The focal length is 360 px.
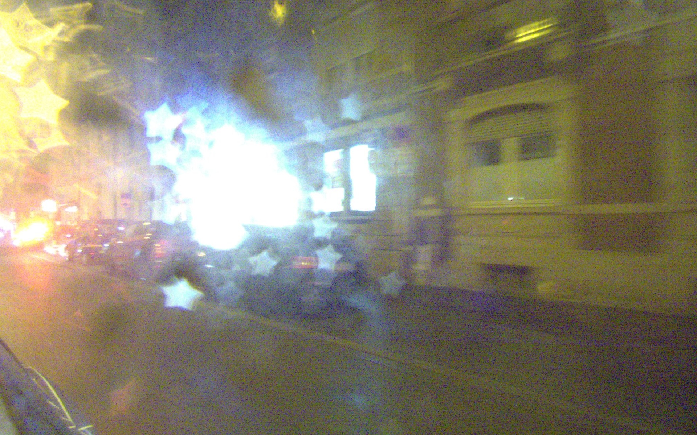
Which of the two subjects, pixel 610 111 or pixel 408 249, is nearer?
pixel 610 111

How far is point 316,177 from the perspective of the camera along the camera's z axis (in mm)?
10521

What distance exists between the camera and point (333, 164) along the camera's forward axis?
34.5 feet

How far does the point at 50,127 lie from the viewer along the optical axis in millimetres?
32617

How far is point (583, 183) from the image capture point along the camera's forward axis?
6302 mm

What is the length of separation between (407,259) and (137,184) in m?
17.8

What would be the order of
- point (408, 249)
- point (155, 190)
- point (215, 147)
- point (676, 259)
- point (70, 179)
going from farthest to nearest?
1. point (70, 179)
2. point (155, 190)
3. point (215, 147)
4. point (408, 249)
5. point (676, 259)

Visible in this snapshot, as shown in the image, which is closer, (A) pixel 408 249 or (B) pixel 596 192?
(B) pixel 596 192

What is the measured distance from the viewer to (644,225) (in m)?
5.74

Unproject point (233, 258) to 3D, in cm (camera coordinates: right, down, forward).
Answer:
(-188, 70, 621)

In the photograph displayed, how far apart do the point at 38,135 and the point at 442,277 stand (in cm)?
5389

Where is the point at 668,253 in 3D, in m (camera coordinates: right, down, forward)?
(4.93, 0.56, 5.49)

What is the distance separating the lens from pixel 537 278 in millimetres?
6740

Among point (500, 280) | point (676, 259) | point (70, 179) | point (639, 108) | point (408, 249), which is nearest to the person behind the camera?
point (676, 259)

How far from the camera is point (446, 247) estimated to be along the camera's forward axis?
786 centimetres

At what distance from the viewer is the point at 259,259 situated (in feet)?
19.1

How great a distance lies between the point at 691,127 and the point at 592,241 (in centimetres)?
211

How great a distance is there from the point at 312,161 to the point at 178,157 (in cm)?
867

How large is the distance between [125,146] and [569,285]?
23.6 m

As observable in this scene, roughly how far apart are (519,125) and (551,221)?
1972 mm

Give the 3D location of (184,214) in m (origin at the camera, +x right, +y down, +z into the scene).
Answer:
(-7.25, -0.07, 16.57)

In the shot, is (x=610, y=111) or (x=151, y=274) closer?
(x=610, y=111)

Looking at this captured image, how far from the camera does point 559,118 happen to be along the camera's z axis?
22.1 feet
